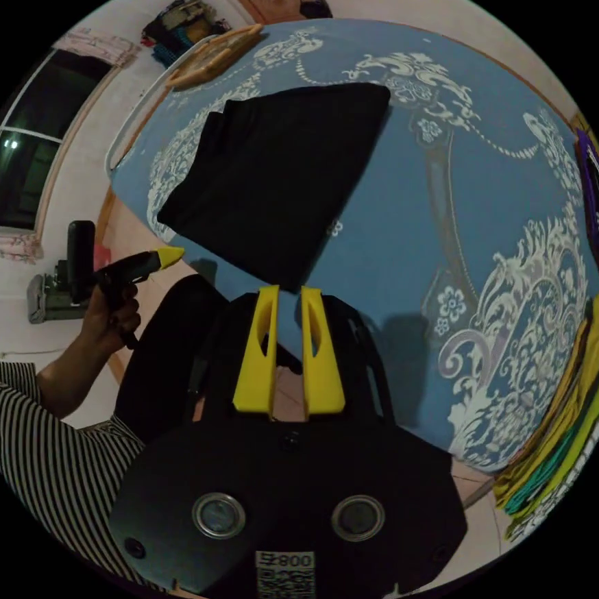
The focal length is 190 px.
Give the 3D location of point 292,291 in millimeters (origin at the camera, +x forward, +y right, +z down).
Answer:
(184, -7, -8)

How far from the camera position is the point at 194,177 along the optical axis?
222 mm

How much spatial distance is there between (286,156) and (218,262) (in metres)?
0.148

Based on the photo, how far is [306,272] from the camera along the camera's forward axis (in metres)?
0.180

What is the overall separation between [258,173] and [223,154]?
8.4 cm

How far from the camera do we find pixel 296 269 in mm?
181

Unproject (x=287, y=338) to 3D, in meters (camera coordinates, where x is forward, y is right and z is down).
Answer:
(0.190, -0.012, 0.039)

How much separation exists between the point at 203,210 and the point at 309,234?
0.486ft

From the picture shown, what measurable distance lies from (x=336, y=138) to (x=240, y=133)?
0.141 m

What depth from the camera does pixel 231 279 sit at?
0.210m

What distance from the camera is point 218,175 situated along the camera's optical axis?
20.7 centimetres

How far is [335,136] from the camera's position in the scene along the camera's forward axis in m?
0.163

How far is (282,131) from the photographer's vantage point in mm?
180

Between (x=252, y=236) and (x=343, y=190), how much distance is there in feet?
0.344

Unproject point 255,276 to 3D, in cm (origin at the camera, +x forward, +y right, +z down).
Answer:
(19.7, -4.6, -2.4)

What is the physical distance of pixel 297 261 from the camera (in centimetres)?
18.0

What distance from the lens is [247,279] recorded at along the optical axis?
0.202 m
